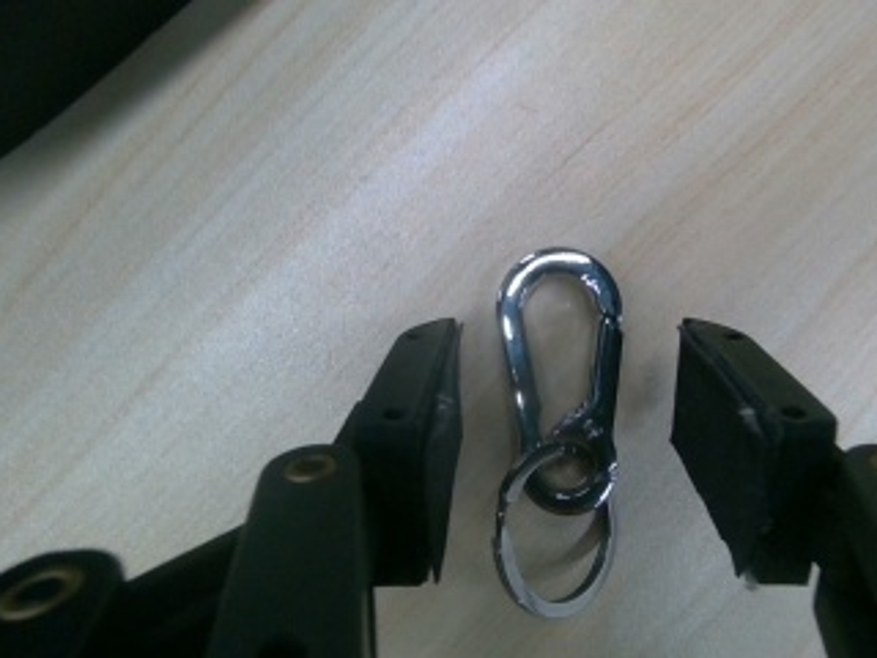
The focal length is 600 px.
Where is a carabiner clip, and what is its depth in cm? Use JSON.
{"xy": [582, 429], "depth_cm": 10.0}
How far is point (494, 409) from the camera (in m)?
0.116
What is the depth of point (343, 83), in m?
0.111
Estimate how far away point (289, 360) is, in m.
0.110
